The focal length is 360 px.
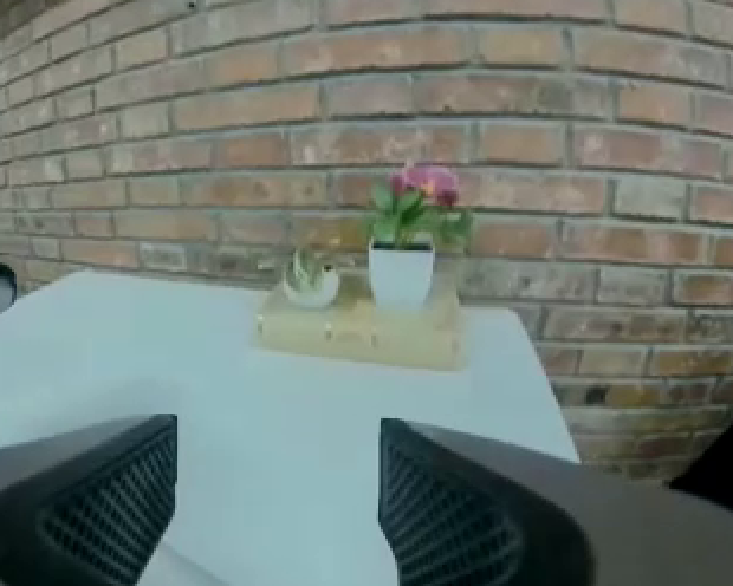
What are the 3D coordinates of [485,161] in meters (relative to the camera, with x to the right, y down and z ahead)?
(0.152, -0.157, 0.426)

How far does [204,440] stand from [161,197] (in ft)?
1.362

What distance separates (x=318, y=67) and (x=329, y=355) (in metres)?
0.354

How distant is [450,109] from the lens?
1.333 ft

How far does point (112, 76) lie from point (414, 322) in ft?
1.968

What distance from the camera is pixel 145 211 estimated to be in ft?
1.690

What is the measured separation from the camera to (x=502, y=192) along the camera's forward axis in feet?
1.439

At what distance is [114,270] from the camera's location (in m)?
0.575

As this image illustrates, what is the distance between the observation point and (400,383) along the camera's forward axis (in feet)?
1.154

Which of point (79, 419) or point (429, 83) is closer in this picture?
point (79, 419)

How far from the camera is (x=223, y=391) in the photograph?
0.324 metres

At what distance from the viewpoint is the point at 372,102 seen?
1.352 ft

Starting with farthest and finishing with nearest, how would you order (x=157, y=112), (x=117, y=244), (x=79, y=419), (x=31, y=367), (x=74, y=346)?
1. (x=117, y=244)
2. (x=157, y=112)
3. (x=74, y=346)
4. (x=31, y=367)
5. (x=79, y=419)

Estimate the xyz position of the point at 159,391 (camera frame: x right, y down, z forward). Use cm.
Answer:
(-20.0, 10.3, 31.2)

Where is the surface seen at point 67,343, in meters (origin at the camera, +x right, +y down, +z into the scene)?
(-0.377, 0.077, 0.358)

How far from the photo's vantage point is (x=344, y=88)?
408 mm

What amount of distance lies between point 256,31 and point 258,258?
328mm

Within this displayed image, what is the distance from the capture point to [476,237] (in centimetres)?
46.5

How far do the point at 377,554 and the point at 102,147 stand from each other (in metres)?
0.678

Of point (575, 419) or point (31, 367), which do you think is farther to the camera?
point (575, 419)

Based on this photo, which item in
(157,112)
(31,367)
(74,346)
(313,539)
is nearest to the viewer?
(313,539)

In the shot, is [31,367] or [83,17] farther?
[83,17]

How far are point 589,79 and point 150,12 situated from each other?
2.034 feet
